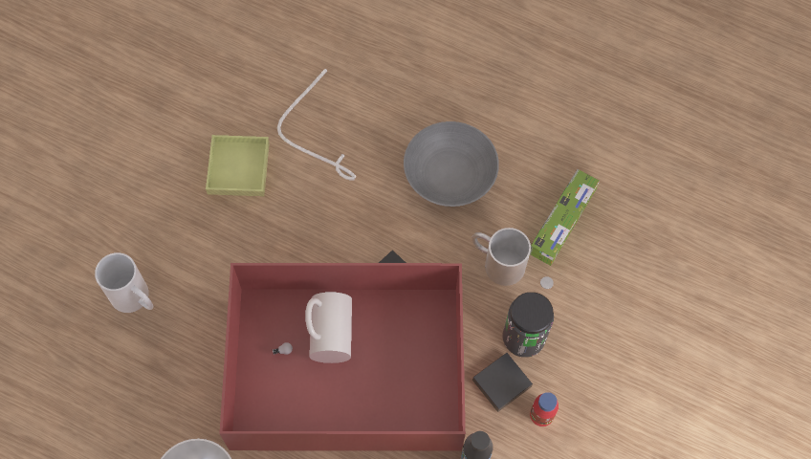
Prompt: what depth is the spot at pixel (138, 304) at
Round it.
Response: approx. 205cm

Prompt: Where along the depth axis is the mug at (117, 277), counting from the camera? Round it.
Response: approx. 207cm

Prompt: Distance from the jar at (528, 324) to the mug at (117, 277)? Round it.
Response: approx. 75cm

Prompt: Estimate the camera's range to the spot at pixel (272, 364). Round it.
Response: approx. 202cm

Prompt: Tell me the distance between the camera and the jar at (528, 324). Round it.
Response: approx. 191cm

